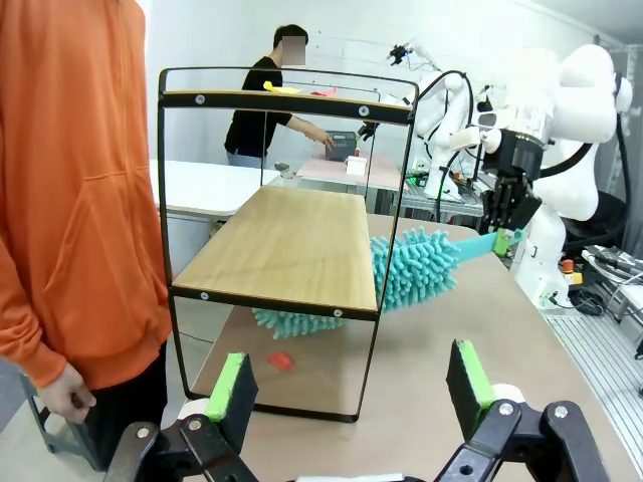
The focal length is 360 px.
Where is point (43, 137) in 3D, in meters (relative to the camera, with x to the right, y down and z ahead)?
(-0.339, -0.145, 0.319)

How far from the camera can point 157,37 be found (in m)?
1.53

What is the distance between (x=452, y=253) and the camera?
45.7cm

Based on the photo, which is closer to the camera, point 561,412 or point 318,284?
point 561,412

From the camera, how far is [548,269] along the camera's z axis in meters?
0.90

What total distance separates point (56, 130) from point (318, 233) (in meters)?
0.37

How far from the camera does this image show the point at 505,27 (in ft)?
9.26

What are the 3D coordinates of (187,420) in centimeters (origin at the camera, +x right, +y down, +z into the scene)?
(-4.2, 4.7, 9.4)

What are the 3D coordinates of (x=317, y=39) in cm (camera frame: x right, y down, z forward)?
(-10.7, -209.9, 303.5)

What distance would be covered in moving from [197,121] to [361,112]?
96.24 inches

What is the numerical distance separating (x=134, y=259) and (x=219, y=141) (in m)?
2.62

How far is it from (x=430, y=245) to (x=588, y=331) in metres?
0.75

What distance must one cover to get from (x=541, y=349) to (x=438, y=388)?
234mm

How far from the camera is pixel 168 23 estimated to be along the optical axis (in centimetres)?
158.8

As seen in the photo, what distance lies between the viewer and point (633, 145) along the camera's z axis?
234.5cm

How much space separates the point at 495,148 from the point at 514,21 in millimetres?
3619

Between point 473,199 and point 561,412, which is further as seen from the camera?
point 473,199

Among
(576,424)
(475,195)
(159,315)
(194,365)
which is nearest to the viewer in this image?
(576,424)

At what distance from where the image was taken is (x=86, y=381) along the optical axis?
0.46 metres

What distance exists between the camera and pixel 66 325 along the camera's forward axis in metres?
0.41

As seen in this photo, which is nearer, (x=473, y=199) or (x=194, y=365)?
(x=194, y=365)

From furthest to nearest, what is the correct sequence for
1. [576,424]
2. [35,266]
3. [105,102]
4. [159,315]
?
1. [159,315]
2. [105,102]
3. [35,266]
4. [576,424]

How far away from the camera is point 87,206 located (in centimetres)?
40.1
